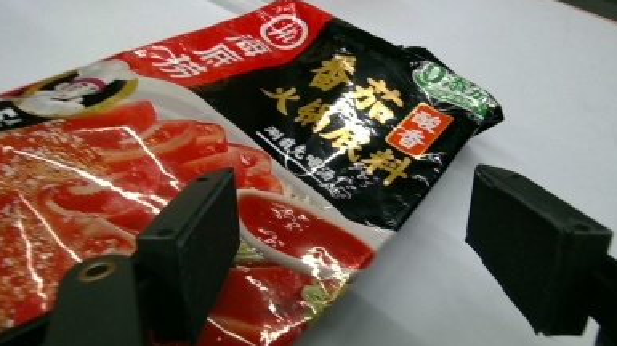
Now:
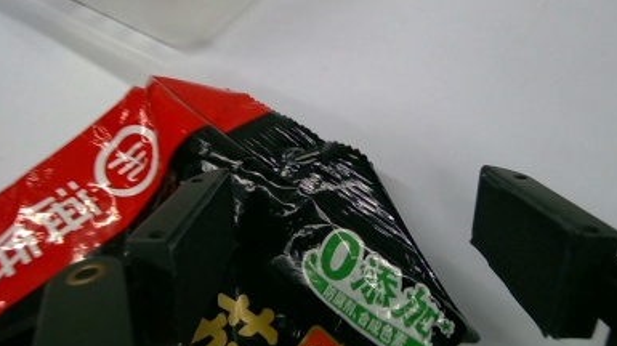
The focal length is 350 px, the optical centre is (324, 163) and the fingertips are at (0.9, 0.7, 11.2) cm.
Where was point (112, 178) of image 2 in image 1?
[272, 39]
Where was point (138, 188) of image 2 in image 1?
[292, 46]
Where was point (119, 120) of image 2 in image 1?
[276, 10]
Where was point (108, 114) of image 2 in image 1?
[265, 7]
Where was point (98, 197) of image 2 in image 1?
[267, 44]
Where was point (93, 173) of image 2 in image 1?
[260, 34]
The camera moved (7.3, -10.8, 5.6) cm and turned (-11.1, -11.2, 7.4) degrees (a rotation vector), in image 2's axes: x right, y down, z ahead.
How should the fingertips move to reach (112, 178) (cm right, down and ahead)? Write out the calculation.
Same point in image 1: (272, 39)
Lens distortion: small
With the camera's turn undone = (272, 39) rotated by (11.1, 11.2, -7.4) degrees = (318, -37)
Disparity in y = -37 - 178 = -215 px
Pixels from centre = -37 - 163 = -200 px
Depth = (focal length × move down - pixels from centre × move ahead) / disparity = (350 × (-10.8) - (-200) × 5.6) / (-215) = (-3780 - (-1120)) / (-215) = -2660 / (-215) = 12.4 cm
Right of the camera = (x - centre x) × depth / focal length = (112 - 324) × 12.4 / 350 = -7.5 cm
Down from the camera = (y - centre y) × depth / focal length = (178 - 163) × 12.4 / 350 = 0.5 cm
Offset = (right, down, depth) - fingertips = (-7.5, 0.5, 12.4) - (0.9, 0.7, 11.2) = (-8.4, -0.2, 1.2) cm
Between the fingers? no
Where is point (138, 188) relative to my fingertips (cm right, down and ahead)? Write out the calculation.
Same point in image 1: (292, 46)
Lens distortion: small
With the camera's turn undone = (292, 46) rotated by (11.1, 11.2, -7.4) degrees = (340, -34)
Disparity in y = -34 - 188 = -222 px
Pixels from centre = -34 - 163 = -197 px
Depth = (focal length × move down - pixels from centre × move ahead) / disparity = (350 × (-10.8) - (-197) × 5.6) / (-222) = (-3780 - (-1103.2)) / (-222) = -2676.8 / (-222) = 12.1 cm
Right of the camera = (x - centre x) × depth / focal length = (138 - 324) × 12.1 / 350 = -6.4 cm
Down from the camera = (y - centre y) × depth / focal length = (188 - 163) × 12.1 / 350 = 0.9 cm
Offset = (right, down, depth) - fingertips = (-6.4, 0.9, 12.1) - (0.9, 0.7, 11.2) = (-7.3, 0.2, 0.9) cm
Between the fingers? no
